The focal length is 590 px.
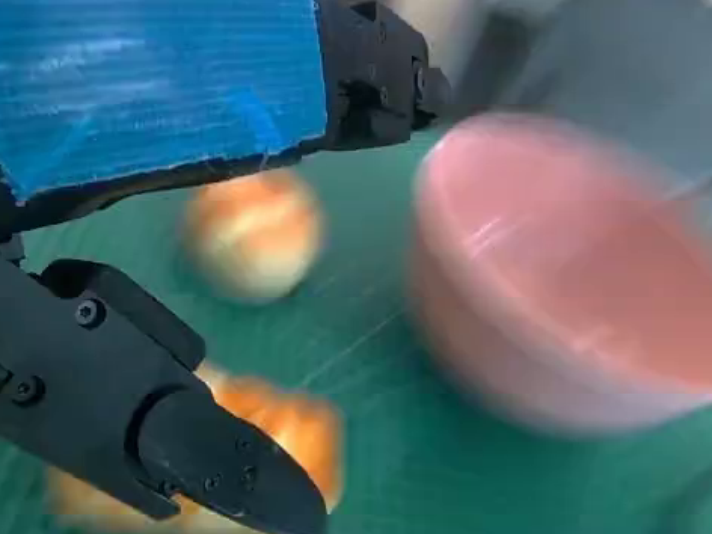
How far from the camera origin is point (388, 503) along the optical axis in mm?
266

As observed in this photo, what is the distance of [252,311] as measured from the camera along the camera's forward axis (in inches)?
12.43

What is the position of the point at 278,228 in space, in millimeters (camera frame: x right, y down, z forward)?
(-41, -20, 309)

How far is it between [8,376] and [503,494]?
0.857 ft

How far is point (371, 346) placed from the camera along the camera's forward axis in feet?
1.06

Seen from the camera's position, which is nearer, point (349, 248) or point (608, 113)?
point (349, 248)

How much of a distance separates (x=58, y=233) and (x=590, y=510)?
0.31 meters

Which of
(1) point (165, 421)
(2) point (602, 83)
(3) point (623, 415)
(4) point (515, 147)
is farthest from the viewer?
(2) point (602, 83)

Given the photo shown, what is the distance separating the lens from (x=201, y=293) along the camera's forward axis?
12.33 inches

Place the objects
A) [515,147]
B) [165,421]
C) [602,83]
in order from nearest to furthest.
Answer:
[165,421] → [515,147] → [602,83]

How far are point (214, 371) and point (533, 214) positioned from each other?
22.5 centimetres

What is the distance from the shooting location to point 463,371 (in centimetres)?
29.1

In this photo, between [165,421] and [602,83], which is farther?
[602,83]

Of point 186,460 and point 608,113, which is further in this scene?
point 608,113

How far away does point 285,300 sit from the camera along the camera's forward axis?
0.33m

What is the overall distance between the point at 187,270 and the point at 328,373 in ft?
0.31

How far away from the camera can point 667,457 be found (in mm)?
334

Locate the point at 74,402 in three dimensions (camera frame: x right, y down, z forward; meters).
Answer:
(-0.037, 0.018, 0.077)

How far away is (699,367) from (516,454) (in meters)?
0.10

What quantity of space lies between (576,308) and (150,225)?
0.27 metres

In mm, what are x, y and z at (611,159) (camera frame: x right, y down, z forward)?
(156, -66, 364)

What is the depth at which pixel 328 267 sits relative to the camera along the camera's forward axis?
14.00 inches

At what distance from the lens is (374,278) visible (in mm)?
362
